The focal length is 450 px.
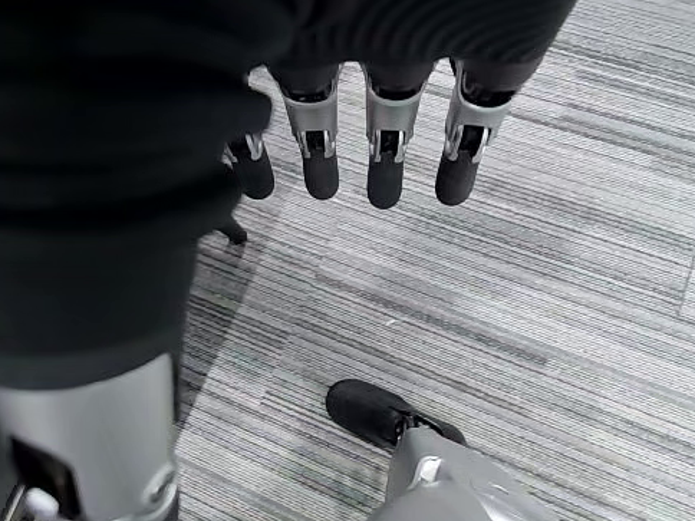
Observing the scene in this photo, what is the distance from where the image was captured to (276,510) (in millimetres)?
548

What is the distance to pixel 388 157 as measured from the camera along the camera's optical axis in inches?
6.65

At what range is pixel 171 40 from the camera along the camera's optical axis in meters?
0.056

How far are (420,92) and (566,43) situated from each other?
673mm

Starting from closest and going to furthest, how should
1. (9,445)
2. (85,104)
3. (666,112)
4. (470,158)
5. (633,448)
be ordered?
(85,104), (9,445), (470,158), (633,448), (666,112)

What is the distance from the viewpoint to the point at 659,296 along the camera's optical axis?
1.863 ft

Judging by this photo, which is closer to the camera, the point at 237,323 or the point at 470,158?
the point at 470,158

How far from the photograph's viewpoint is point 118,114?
5.6 centimetres

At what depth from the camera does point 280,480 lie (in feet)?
1.830

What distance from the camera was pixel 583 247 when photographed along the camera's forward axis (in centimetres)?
59.7

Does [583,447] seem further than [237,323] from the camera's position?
No

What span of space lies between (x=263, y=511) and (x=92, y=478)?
552 mm

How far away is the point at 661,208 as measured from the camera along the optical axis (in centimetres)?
59.9

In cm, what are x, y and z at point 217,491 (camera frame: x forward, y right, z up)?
(56.3, -16.6, -29.6)

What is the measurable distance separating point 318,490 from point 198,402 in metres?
0.195

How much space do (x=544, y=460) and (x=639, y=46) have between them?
58.4 centimetres

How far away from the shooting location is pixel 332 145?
0.171 m

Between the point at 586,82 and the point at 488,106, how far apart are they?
0.644 meters

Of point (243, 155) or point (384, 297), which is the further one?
point (384, 297)

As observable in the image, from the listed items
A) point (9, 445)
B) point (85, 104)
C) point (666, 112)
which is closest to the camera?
point (85, 104)

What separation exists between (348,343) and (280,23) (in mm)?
549

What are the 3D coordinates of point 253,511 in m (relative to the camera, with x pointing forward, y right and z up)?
(0.551, -0.118, -0.317)

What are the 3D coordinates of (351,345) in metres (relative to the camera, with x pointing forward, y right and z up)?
(0.595, 0.005, -0.113)
